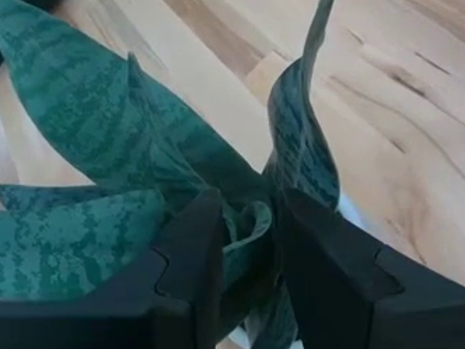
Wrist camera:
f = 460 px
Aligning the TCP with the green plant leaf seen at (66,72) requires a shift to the left.
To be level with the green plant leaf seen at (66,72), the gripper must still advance 66 mm.
